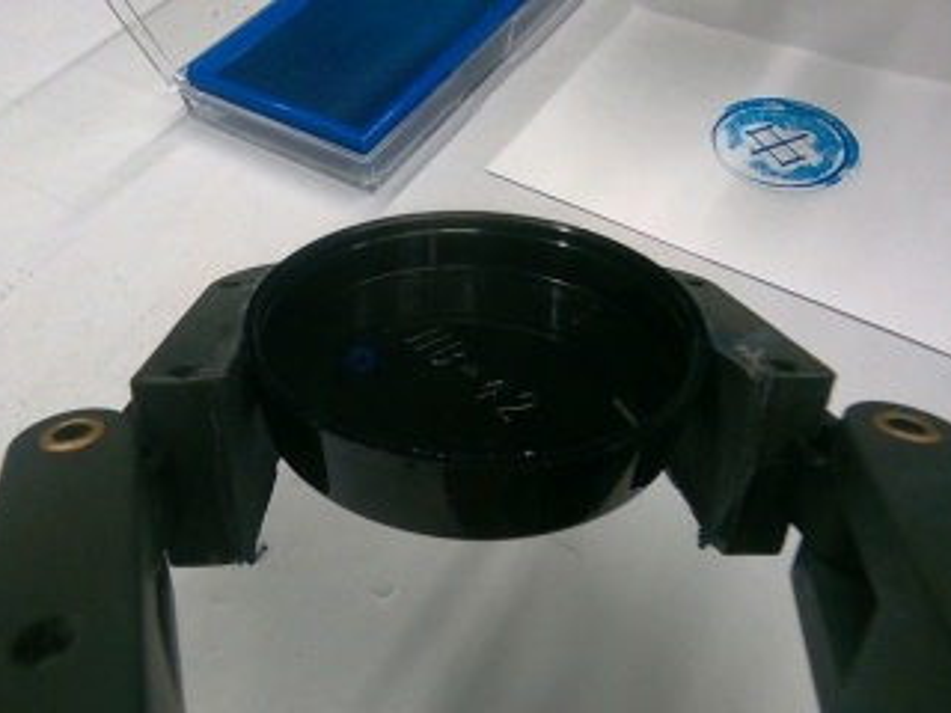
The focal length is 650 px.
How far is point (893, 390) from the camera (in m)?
0.152
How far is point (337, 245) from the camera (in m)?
0.086
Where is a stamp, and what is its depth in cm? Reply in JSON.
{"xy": [786, 144], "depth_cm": 20.0}
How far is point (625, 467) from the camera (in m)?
0.065
